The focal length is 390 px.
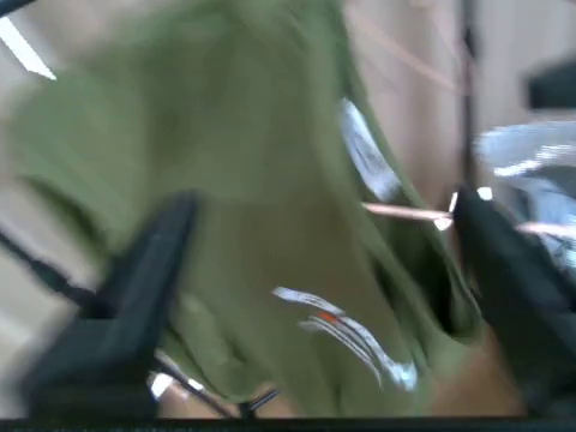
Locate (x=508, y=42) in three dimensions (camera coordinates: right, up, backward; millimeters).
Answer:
(600, 473, -1054)

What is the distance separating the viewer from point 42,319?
95.3 centimetres

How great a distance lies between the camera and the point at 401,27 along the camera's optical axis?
2.925ft

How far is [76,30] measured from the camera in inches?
25.60

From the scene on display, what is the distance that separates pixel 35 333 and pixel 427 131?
115.6 cm

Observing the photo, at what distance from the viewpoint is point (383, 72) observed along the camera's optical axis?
93.8cm

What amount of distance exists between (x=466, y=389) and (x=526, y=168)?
61.5cm

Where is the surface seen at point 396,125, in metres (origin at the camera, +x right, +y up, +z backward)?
(0.292, 0.244, -1.053)

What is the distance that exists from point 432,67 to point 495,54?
0.217 meters

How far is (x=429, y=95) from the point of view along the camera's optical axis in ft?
3.420

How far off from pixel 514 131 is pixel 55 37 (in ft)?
3.363

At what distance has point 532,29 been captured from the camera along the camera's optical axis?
41.88 inches

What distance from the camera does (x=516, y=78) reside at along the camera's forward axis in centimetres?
114.6

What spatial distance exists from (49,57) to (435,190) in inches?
43.19

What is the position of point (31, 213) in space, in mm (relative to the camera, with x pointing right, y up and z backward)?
(-509, 6, -785)

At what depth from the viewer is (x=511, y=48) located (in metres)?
1.071

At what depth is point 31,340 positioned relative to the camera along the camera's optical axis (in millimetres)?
967
